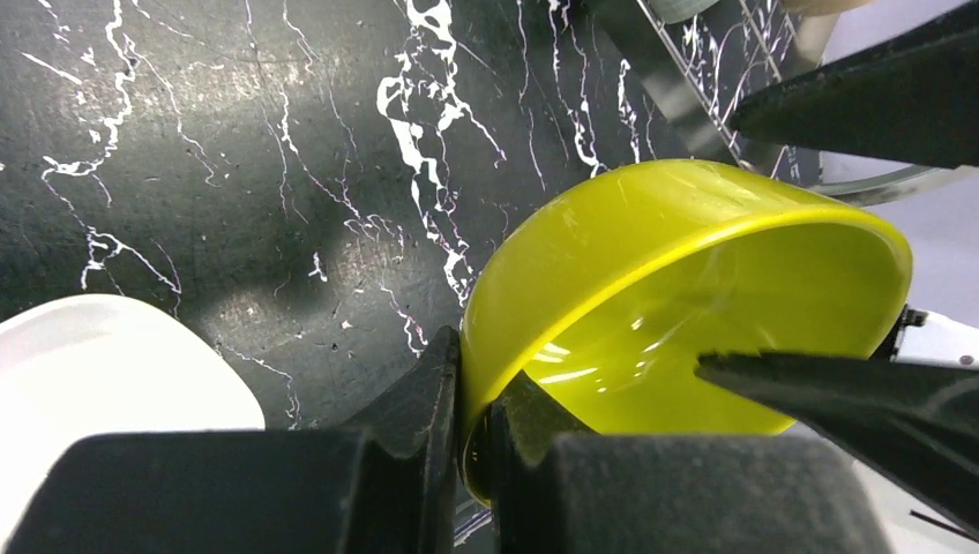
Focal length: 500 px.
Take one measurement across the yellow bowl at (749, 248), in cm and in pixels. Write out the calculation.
Physical size ≈ 9.6 cm
Edges: (463, 354), (910, 252)
Apparent size = √((910 − 463)² + (354 − 252)²) = 458 px
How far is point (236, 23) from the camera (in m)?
0.216
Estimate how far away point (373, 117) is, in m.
0.260
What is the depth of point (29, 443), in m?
0.161
